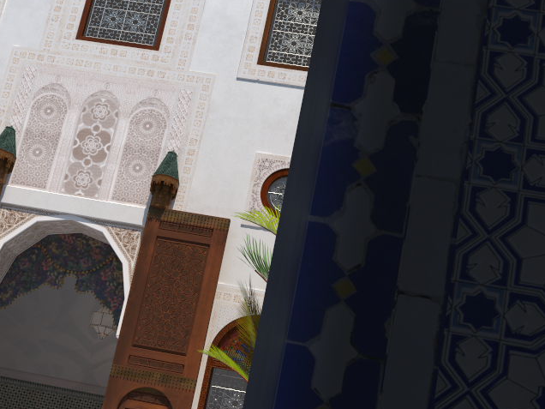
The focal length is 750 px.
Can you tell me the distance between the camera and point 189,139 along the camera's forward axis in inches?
217

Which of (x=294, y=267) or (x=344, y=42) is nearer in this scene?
(x=294, y=267)

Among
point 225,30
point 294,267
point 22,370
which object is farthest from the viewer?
point 22,370

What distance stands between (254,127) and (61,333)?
3.21 metres

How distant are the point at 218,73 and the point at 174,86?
33cm

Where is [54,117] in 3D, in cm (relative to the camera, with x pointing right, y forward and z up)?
(-160, 559, 63)

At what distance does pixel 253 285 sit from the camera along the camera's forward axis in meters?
5.08

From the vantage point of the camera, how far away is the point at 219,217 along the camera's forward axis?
5202 millimetres

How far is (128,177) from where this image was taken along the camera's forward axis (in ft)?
17.7

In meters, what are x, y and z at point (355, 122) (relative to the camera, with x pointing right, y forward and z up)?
(0.03, 0.30, 0.03)

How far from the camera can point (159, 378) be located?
4.77 metres

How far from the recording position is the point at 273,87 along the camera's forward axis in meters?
5.66

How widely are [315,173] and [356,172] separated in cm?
3

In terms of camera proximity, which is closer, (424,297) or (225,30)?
(424,297)

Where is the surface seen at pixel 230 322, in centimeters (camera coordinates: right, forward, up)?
(-28, 498, -79)

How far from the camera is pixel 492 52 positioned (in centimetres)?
31

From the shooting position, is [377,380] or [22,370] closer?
[377,380]

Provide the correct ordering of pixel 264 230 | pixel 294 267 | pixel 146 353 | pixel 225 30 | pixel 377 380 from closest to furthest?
1. pixel 294 267
2. pixel 377 380
3. pixel 146 353
4. pixel 264 230
5. pixel 225 30

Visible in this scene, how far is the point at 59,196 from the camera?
17.5 feet

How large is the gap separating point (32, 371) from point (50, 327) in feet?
1.57

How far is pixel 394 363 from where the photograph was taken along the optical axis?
0.27 meters

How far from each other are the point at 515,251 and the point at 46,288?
7634 mm

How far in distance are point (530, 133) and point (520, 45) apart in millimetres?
38
